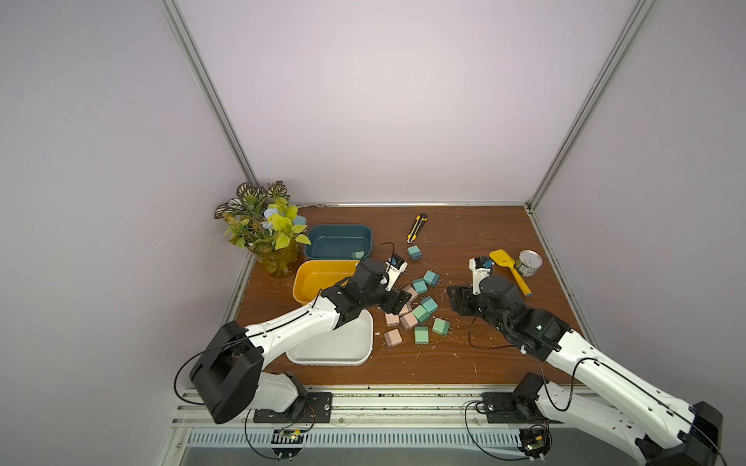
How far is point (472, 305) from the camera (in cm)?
66.3
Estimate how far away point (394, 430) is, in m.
0.722
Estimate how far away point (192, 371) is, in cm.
45.0
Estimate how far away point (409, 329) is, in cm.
87.6
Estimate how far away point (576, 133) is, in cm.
95.9
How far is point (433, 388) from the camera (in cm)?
79.9
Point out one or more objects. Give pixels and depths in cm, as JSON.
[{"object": "silver tin can", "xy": [528, 261], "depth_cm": 97.5}, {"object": "yellow black utility knife", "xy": [420, 220], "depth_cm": 115.6}, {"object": "teal plug", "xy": [415, 252], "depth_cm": 104.1}, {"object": "potted green plant", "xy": [267, 223], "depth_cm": 82.6}, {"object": "teal storage bin", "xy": [326, 241], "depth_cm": 110.5}]
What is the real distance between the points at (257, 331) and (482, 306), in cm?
46.3
